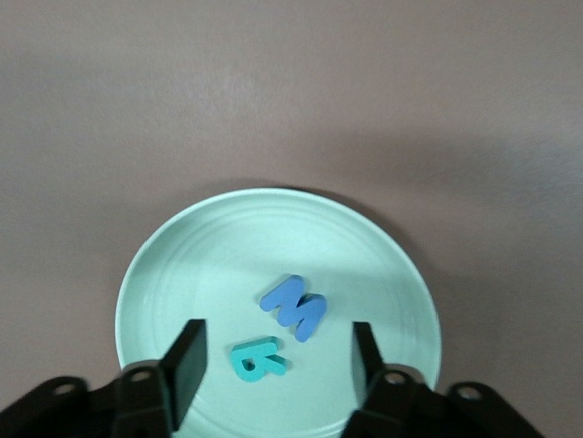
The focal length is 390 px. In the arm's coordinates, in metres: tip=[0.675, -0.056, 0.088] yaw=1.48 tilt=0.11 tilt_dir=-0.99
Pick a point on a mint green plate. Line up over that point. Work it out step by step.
Mint green plate: pixel (210, 260)
Spot straight below the gripper: (298, 282)
Offset right in the picture ~ -0.056 m
Offset up in the picture ~ 0.013 m
Picture right, in the arm's axes = (cos(yaw), sin(yaw)) = (cos(1.48), sin(1.48)) = (0.091, 0.996)
Picture up, in the arm's axes = (-sin(yaw), cos(yaw)) = (-0.996, 0.091)
Move = offset right * picture right + offset up * picture up = -0.056 * (0.091, 0.996) + 0.013 * (-0.996, 0.091) = (-0.018, -0.055) m
Goal = tip + move = (0.675, -0.056) + (-0.018, -0.055) = (0.657, -0.111) m
Length of the move = sqrt((-0.018)**2 + (-0.055)**2) = 0.058 m
Lined up already (within 0.02 m)? 0.058 >= 0.02, so no
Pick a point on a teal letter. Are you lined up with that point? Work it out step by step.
Teal letter: pixel (256, 359)
Spot straight below the gripper: (298, 282)
Offset right in the picture ~ -0.028 m
Offset up in the picture ~ -0.053 m
Picture right, in the arm's axes = (cos(yaw), sin(yaw)) = (cos(1.48), sin(1.48)) = (0.091, 0.996)
Picture up, in the arm's axes = (-sin(yaw), cos(yaw)) = (-0.996, 0.091)
Move = offset right * picture right + offset up * picture up = -0.028 * (0.091, 0.996) + (-0.053) * (-0.996, 0.091) = (0.050, -0.033) m
Goal = tip + move = (0.675, -0.056) + (0.050, -0.033) = (0.725, -0.089) m
Length of the move = sqrt(0.050**2 + (-0.033)**2) = 0.060 m
Lined up (within 0.02 m)? 0.060 >= 0.02, so no
